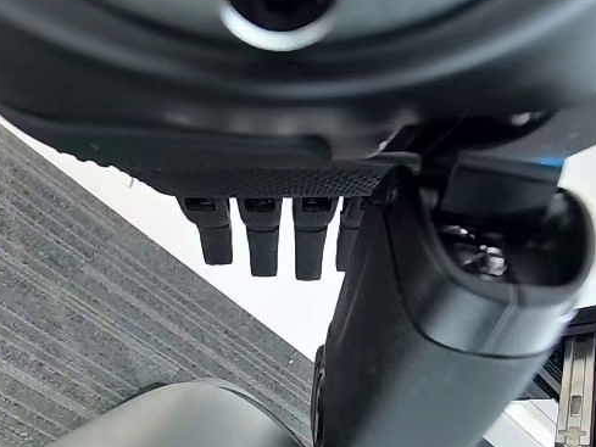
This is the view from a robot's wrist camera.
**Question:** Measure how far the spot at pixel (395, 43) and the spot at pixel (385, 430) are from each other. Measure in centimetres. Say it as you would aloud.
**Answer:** six centimetres

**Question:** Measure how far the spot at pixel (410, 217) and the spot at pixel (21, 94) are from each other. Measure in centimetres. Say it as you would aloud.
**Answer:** six centimetres

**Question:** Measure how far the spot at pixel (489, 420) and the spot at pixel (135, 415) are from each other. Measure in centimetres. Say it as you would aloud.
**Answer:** eight centimetres

